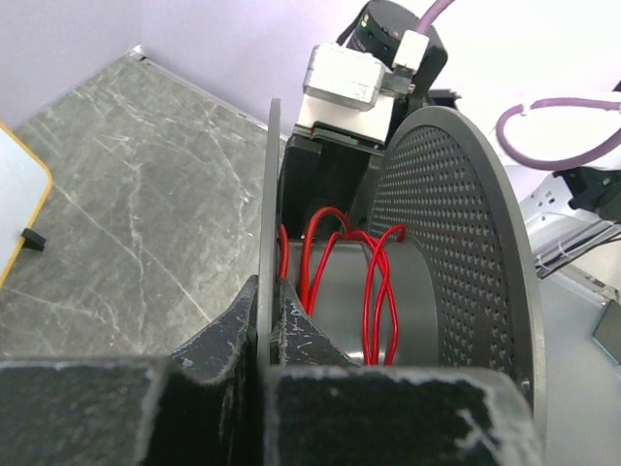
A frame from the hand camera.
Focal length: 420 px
How far is the surface at (7, 38) from where the picture was taken? Report lengths in mm. Tell me briefly. -> 581 millimetres from the camera.
Is the surface at (575, 45) set back farther from the camera than the surface at (178, 26)? Return a boolean. -> False
Depth of the surface at (101, 156) from the viewer? Report lengths in mm. Answer in a sentence. -> I'd estimate 700 millimetres.
is the surface at (588, 422) nearer to camera compared to the surface at (409, 248)
Return a boolean. -> False
